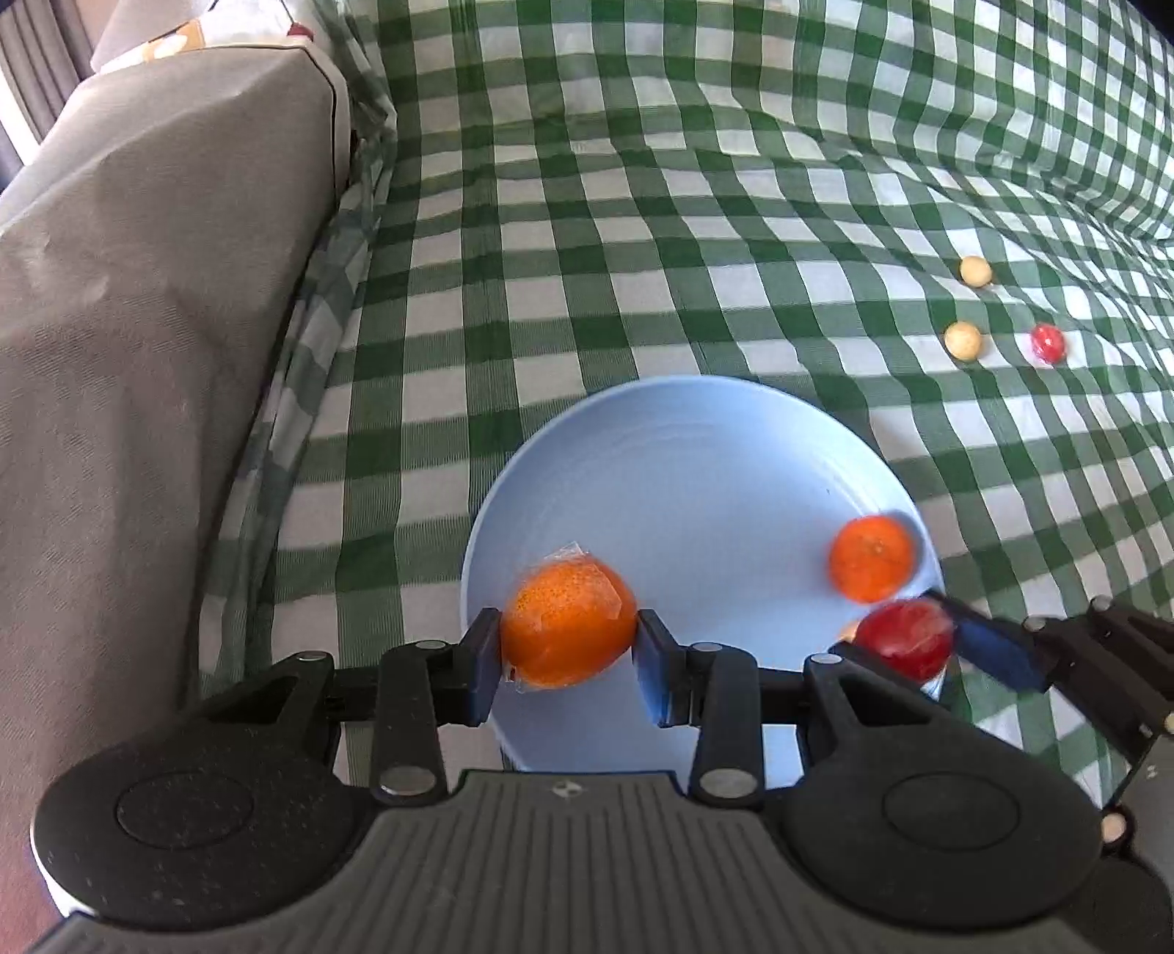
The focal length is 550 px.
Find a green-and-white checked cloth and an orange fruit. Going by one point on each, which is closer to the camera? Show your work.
Green-and-white checked cloth: at (617, 190), depth ≈ 34.7 cm
Orange fruit: at (569, 624), depth ≈ 13.2 cm
Comparison: 13.2 < 34.7
Closer: orange fruit
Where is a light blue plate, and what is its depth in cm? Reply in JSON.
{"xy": [715, 492], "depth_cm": 23.3}
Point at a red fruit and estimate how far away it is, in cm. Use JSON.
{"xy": [910, 634], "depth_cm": 14.0}
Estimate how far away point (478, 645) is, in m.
0.11
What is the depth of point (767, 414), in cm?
23.8
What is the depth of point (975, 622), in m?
0.13
